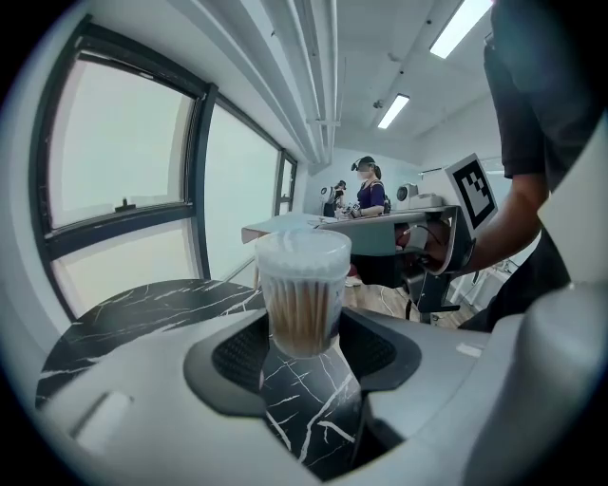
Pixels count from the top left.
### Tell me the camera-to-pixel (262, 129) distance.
Roughly 142 cm

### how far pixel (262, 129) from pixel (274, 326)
Roughly 197 cm

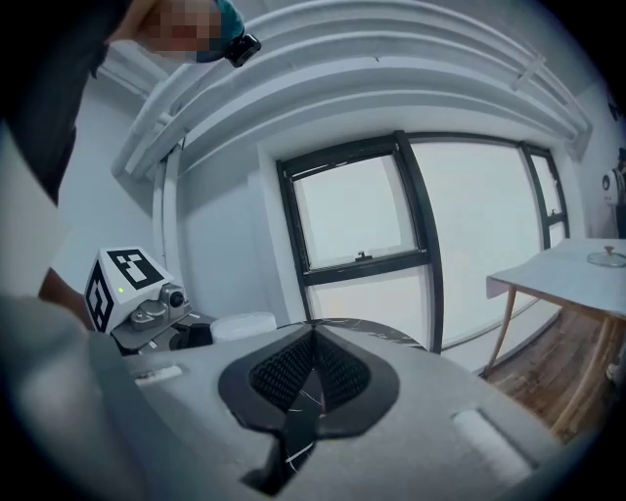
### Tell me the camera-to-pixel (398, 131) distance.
Roughly 78 cm

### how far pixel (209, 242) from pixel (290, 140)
Roughly 83 cm

